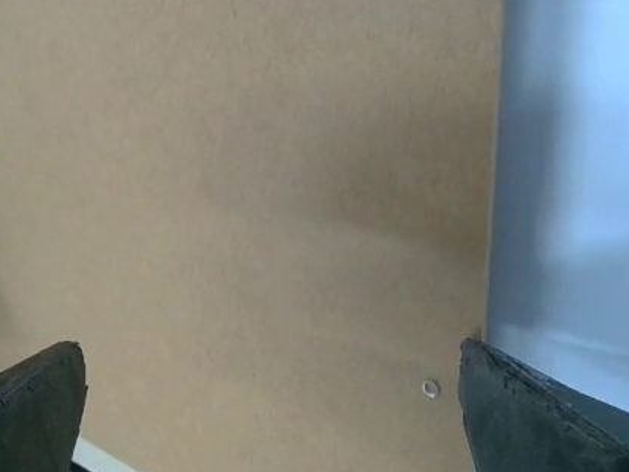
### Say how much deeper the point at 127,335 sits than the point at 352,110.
approximately 95 mm

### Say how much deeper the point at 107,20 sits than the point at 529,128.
approximately 46 mm

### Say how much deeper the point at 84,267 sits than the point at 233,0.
approximately 87 mm

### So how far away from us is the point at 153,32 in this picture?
approximately 188 mm

